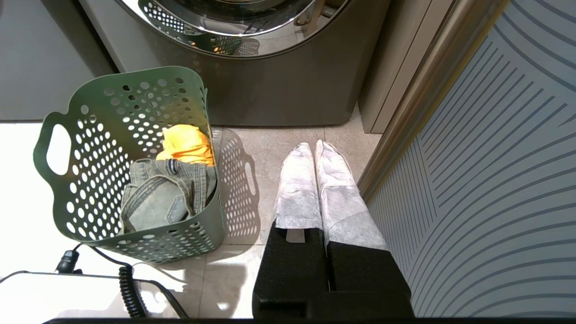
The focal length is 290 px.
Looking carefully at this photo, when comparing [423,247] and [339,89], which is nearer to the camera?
[423,247]

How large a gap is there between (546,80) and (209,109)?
794 mm

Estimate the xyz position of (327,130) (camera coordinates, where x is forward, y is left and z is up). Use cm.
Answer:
(96.3, -12.6, 10.2)

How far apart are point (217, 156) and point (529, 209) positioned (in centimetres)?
78.8

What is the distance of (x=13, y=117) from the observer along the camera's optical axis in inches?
35.15

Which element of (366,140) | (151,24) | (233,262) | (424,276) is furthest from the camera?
(366,140)

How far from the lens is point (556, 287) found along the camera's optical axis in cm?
20.8

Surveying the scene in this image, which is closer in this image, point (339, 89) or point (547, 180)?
point (547, 180)

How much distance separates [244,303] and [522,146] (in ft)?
2.088

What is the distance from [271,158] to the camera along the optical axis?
90.0 cm

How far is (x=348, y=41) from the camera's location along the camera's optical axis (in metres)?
0.677

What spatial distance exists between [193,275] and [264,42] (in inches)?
22.93

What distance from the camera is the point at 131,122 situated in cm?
74.0

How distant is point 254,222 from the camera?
2.599ft

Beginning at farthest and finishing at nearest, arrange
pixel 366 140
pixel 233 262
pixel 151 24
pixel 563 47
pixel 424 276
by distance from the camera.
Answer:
1. pixel 366 140
2. pixel 233 262
3. pixel 151 24
4. pixel 424 276
5. pixel 563 47

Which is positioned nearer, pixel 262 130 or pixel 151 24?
pixel 151 24

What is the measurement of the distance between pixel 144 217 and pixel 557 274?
69.0 cm

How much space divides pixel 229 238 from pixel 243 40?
1.616 ft

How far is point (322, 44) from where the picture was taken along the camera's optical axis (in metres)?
0.682

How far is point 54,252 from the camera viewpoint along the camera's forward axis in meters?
0.722

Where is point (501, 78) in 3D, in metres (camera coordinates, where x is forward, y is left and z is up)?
(0.262, -0.193, 0.076)

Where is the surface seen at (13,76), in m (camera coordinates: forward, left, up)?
(0.767, 0.740, 0.228)

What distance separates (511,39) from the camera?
25.1 centimetres
